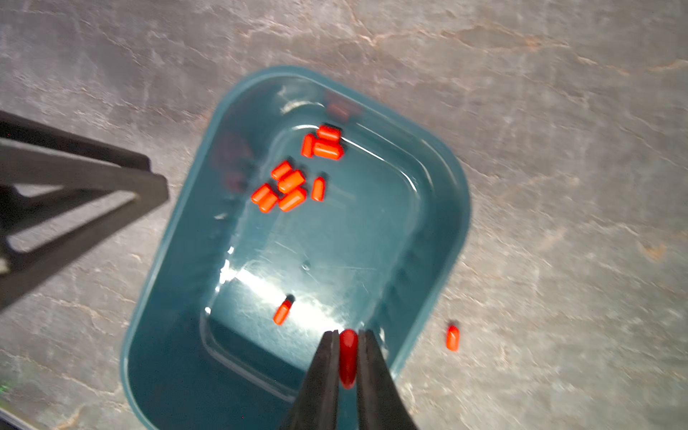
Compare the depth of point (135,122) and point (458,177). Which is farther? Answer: point (135,122)
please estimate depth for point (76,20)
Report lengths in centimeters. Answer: 21.2 cm
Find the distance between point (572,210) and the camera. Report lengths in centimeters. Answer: 19.4 cm
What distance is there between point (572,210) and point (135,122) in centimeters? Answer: 37.7 cm
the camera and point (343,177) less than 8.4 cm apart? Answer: no
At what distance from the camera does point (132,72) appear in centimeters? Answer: 21.1 cm
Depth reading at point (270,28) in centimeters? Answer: 20.0 cm
